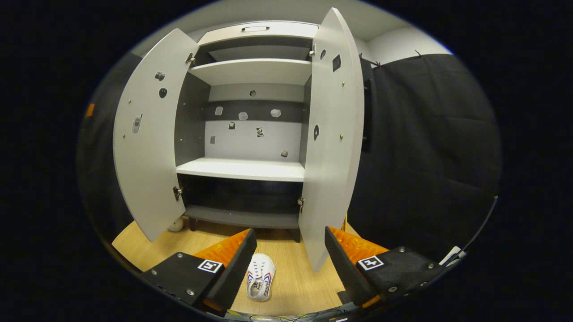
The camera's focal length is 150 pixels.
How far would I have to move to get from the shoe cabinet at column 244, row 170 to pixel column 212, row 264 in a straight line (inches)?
around 18.2 in
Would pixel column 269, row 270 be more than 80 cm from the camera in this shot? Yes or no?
no
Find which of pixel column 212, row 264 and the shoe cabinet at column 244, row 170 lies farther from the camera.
the shoe cabinet at column 244, row 170
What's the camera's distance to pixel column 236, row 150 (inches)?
around 30.2 in
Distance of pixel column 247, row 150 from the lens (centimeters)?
around 77.7 cm
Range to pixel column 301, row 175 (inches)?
around 19.9 in
